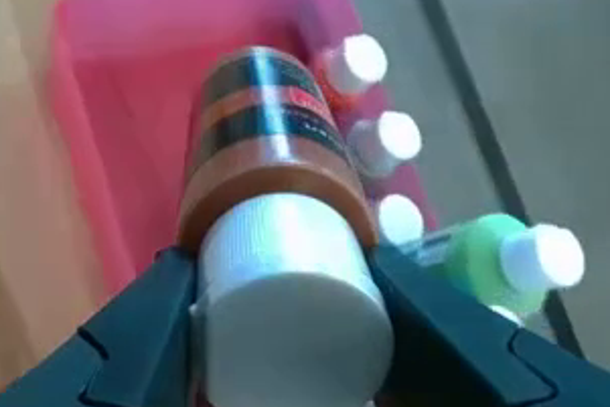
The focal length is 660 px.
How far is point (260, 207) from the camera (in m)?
0.097
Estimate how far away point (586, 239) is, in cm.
178.2
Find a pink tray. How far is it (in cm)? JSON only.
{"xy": [140, 33], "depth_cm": 39.2}
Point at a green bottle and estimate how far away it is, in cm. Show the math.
Position in the image: (509, 258)
Endpoints: (448, 245), (574, 283)
Apparent span = √((574 - 448)² + (283 - 245)²) = 132 px
Real span ≈ 5.5 cm
Depth = focal length · real span / apparent span = 660 · 5.5 / 132 = 27.5 cm
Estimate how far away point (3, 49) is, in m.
0.377
